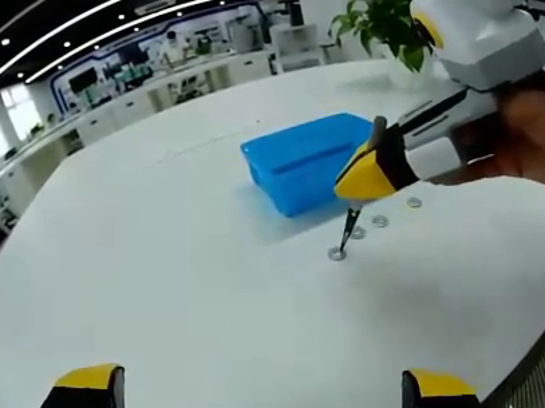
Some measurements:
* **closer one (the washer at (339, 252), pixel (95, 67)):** washer at (339, 252)
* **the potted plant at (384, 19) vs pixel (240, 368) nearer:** pixel (240, 368)
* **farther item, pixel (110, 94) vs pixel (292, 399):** pixel (110, 94)
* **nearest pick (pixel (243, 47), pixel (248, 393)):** pixel (248, 393)
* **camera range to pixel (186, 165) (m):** 0.479
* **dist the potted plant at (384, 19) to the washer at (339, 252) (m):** 0.637
